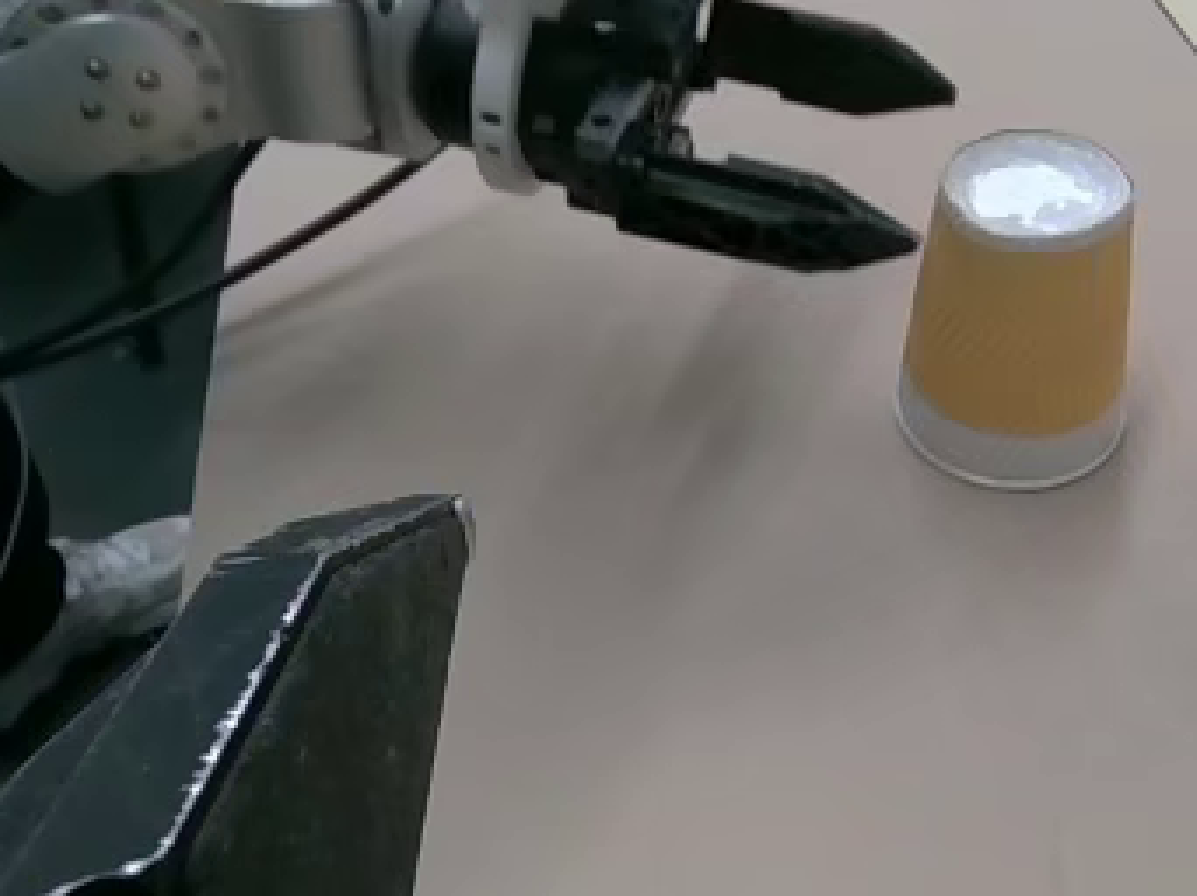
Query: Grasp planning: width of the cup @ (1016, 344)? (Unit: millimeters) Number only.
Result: 58
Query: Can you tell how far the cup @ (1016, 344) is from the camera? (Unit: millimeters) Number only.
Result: 371
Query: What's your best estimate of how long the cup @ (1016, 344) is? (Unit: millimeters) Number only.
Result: 99
